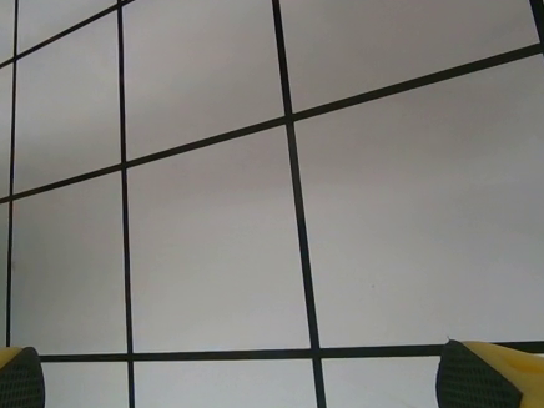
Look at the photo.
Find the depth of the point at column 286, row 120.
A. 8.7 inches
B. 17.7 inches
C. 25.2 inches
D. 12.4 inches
A. 8.7 inches
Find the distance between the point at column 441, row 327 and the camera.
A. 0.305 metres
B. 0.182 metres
B. 0.182 metres
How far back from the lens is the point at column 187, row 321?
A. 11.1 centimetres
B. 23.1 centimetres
B. 23.1 centimetres
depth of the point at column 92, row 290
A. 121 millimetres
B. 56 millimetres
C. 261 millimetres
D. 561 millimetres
C. 261 millimetres
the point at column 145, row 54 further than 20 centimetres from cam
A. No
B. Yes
B. Yes
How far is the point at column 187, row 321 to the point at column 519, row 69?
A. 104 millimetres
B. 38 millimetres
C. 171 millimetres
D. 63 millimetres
C. 171 millimetres
